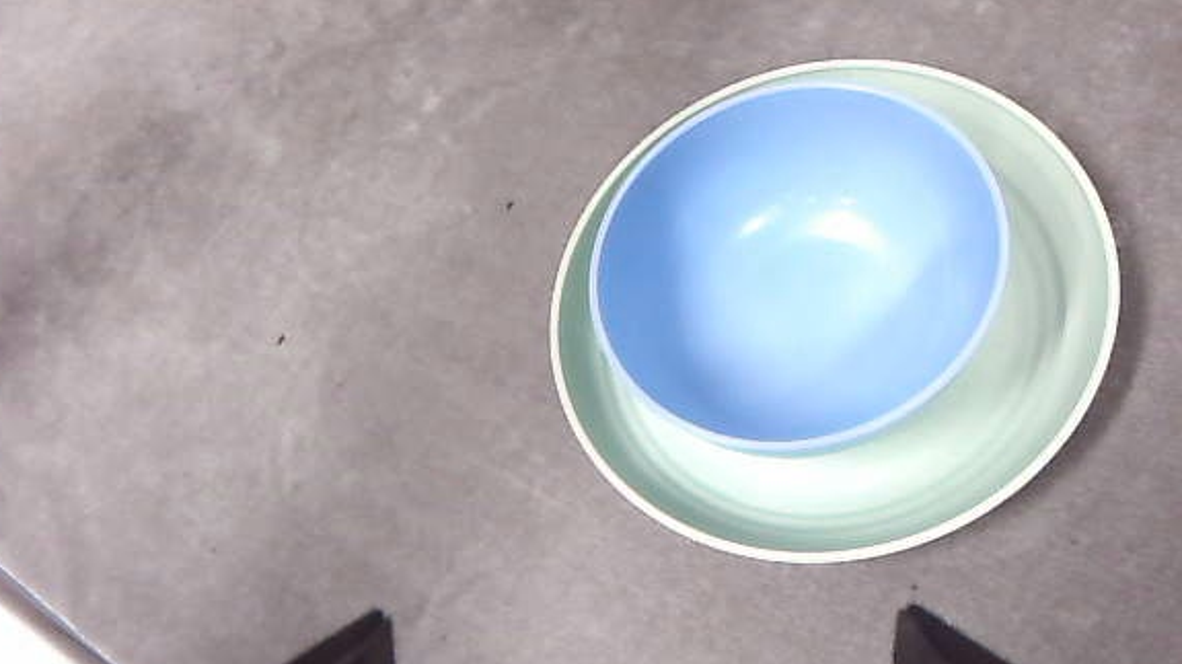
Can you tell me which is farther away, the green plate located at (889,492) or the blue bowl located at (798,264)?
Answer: Probably the blue bowl.
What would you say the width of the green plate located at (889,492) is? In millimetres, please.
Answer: Around 202 millimetres, I'd say.
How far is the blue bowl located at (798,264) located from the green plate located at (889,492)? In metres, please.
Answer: Approximately 0.105 metres.
